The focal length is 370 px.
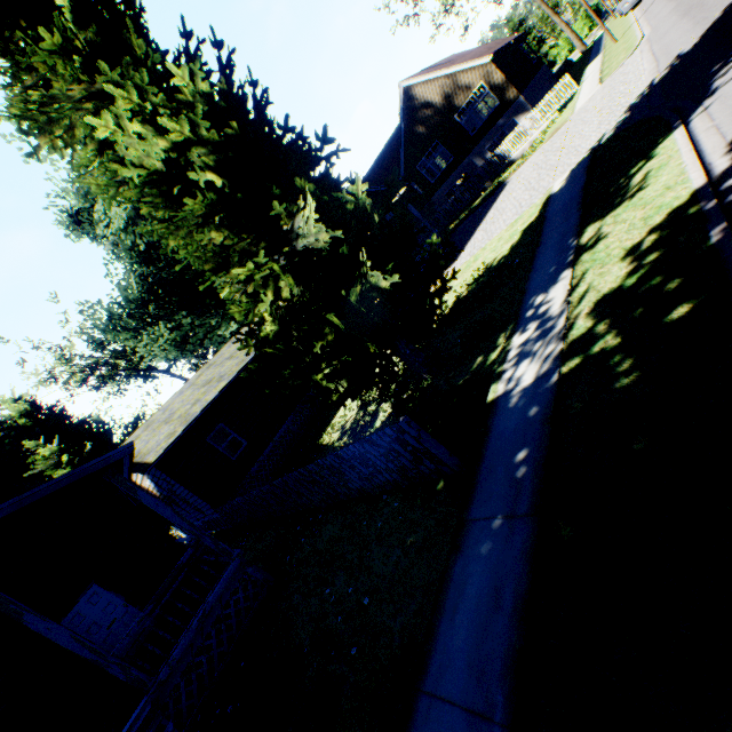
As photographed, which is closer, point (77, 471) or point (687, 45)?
point (77, 471)

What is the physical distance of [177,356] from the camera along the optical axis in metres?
37.2

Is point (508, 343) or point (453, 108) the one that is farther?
point (453, 108)

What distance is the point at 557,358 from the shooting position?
17.9 feet

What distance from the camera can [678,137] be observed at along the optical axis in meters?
7.18

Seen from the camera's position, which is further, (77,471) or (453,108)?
(453,108)

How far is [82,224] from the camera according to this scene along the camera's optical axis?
29.5 meters

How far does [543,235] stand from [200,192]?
27.4 feet

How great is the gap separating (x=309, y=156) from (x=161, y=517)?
1531 inches

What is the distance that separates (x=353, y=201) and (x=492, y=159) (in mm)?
29159

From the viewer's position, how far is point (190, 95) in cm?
675

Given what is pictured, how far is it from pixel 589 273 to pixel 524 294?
1.73 meters

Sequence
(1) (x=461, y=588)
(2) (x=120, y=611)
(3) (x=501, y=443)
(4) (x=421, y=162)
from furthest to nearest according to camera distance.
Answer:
(4) (x=421, y=162) > (2) (x=120, y=611) > (3) (x=501, y=443) > (1) (x=461, y=588)

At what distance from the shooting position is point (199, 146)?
668cm

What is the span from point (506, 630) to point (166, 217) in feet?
29.1

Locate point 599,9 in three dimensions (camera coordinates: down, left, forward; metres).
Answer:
(-60.81, -39.92, 62.47)

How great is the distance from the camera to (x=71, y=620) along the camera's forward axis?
1022 cm

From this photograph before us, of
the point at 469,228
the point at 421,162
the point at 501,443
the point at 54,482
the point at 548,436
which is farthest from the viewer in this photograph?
the point at 421,162

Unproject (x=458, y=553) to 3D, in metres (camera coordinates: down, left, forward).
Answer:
(2.25, -1.11, 4.39)

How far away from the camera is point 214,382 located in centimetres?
1823

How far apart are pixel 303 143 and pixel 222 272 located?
334 centimetres

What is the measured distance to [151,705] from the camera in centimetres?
666

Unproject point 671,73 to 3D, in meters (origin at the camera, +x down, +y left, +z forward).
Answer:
(-8.38, -8.77, 10.49)
